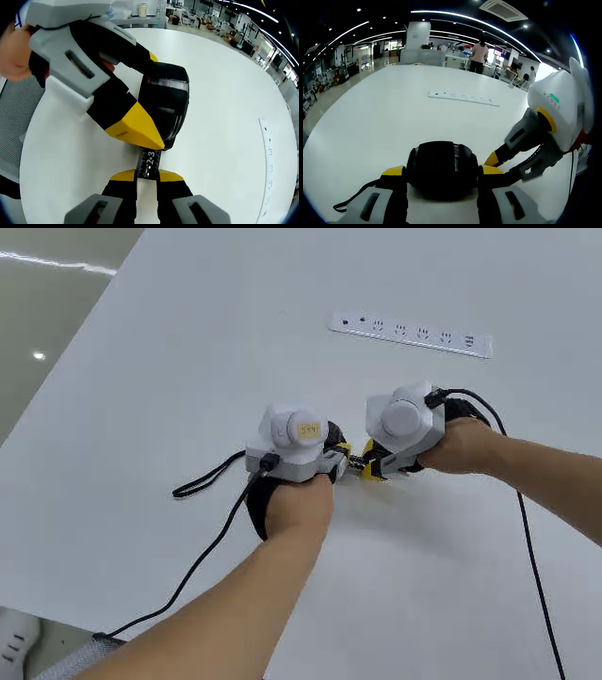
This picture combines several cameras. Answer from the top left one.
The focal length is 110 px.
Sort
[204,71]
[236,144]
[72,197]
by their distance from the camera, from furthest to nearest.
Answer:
[204,71]
[236,144]
[72,197]

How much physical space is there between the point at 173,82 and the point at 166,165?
0.102 metres

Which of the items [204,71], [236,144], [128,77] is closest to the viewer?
[236,144]

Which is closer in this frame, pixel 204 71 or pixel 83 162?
pixel 83 162

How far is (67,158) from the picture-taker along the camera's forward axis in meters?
0.120

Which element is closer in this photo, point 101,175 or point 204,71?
point 101,175

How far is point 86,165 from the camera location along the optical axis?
0.119 metres

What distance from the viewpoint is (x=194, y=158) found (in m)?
0.131

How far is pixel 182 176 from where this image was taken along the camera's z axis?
0.118 meters

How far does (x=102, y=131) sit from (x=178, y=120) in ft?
0.368

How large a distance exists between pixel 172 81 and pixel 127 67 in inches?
6.73

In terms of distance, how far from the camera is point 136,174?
9.3 centimetres

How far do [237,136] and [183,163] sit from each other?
12.1 centimetres

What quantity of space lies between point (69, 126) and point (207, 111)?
0.237 m

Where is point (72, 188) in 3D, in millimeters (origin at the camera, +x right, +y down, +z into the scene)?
(-112, 108, 97)

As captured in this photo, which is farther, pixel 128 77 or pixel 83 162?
pixel 128 77

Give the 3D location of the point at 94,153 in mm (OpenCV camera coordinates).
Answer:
(-75, 56, 129)

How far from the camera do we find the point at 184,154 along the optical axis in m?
0.134

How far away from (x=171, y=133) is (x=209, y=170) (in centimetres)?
9.6

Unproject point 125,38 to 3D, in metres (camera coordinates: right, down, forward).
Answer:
(-0.026, -0.082, 0.098)

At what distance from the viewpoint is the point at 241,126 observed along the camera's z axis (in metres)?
0.158

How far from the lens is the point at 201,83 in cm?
20.8

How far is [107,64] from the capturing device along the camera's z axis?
11.7 centimetres
